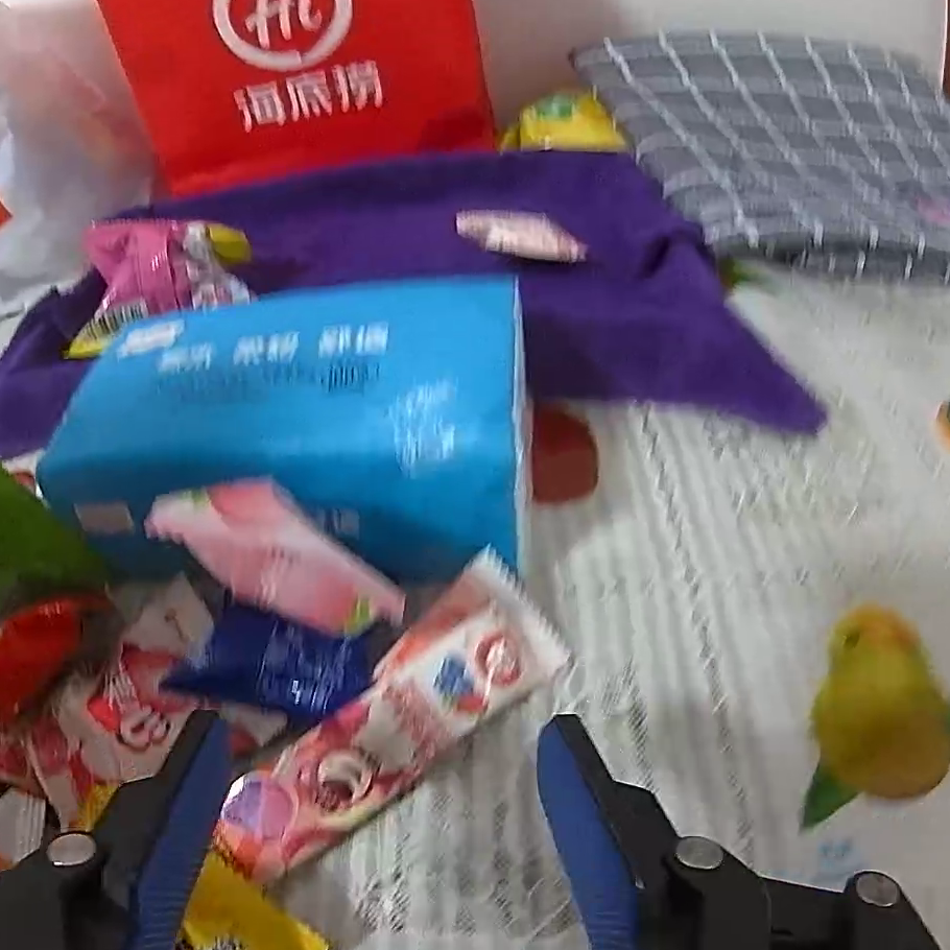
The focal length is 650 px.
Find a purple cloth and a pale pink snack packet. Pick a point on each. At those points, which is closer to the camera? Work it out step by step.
Purple cloth: pixel (639, 324), depth ≈ 21.0 cm
Pale pink snack packet: pixel (251, 536), depth ≈ 13.3 cm
Depths: 13.3 < 21.0
Answer: pale pink snack packet
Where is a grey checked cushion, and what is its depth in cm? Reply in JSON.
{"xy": [813, 155], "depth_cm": 28.9}
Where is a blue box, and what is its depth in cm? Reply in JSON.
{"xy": [378, 399], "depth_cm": 16.9}
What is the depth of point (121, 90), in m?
0.38
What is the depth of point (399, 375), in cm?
17.2
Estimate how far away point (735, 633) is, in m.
0.17
